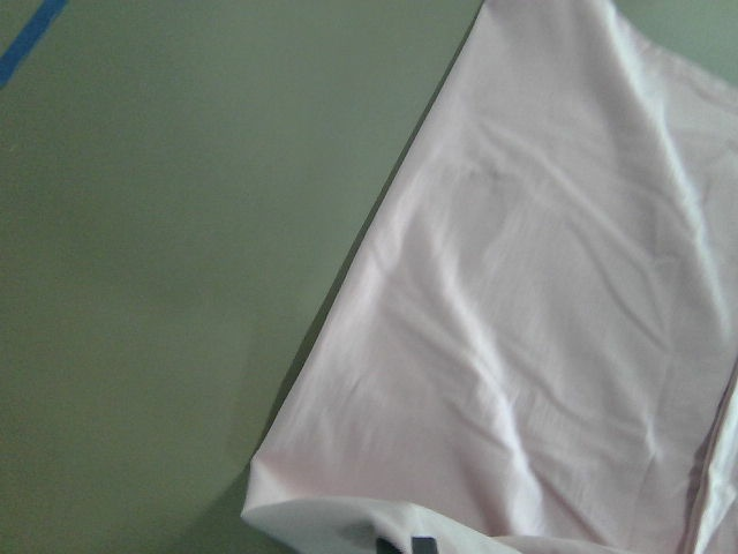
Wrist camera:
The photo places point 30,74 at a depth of 28 cm.
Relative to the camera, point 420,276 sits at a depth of 30 cm.
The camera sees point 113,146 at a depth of 28 cm.
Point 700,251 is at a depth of 33 cm.
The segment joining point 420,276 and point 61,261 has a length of 19 cm.
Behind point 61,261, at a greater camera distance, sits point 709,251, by 6 cm.
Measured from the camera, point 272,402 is 28 cm away.
